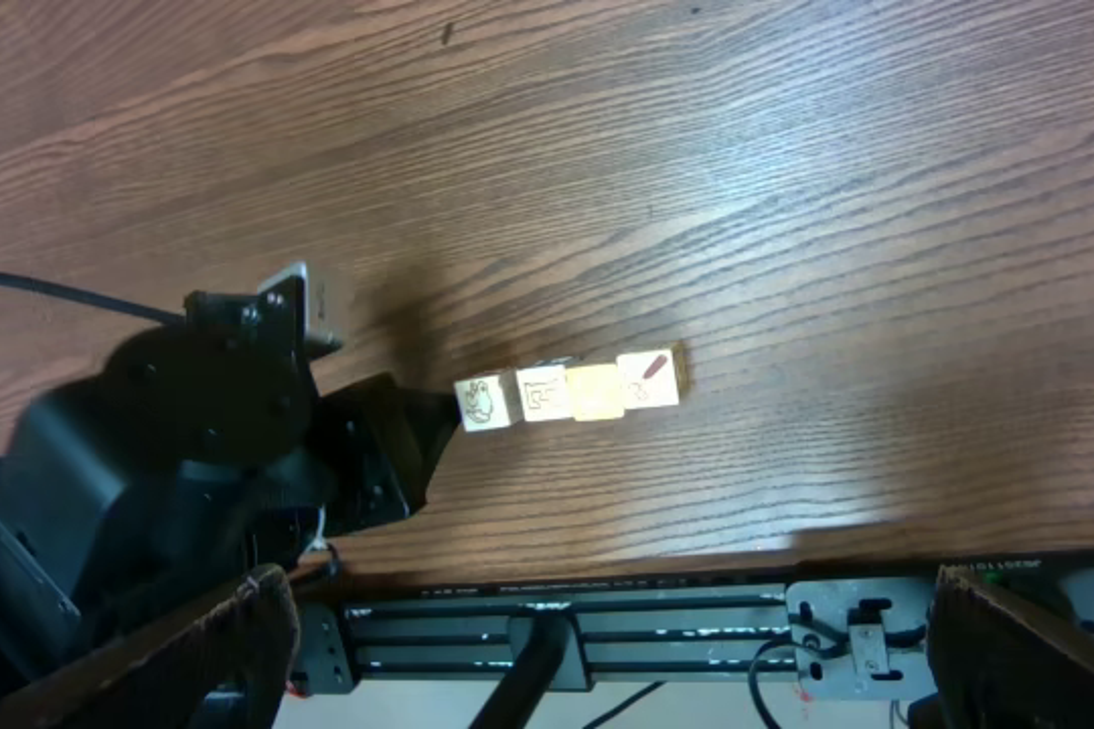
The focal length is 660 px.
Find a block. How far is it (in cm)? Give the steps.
Pixel: (485, 393)
Edge pixels: (483, 375), (495, 429)
Apparent span = sqrt((495 - 483)^2 + (429 - 375)^2) = 55 px
Physical span ≈ 3.2 cm
Distance = focal length * physical span / apparent span = 660 * 3.2 / 55 = 38.4 cm
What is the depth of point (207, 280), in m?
0.463
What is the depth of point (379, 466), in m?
0.294
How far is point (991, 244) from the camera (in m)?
0.316
